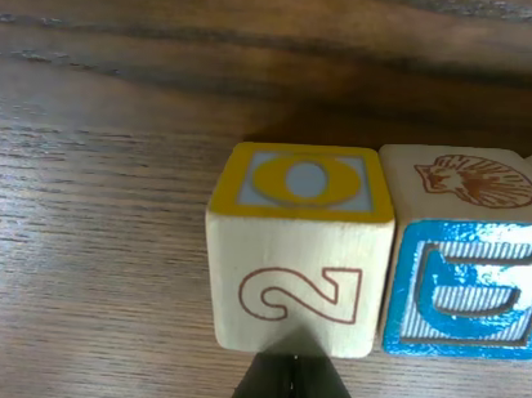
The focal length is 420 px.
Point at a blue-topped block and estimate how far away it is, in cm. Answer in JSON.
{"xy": [495, 242], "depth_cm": 6.5}
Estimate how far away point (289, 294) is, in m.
0.071
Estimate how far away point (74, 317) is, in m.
0.119
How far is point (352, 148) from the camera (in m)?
0.085
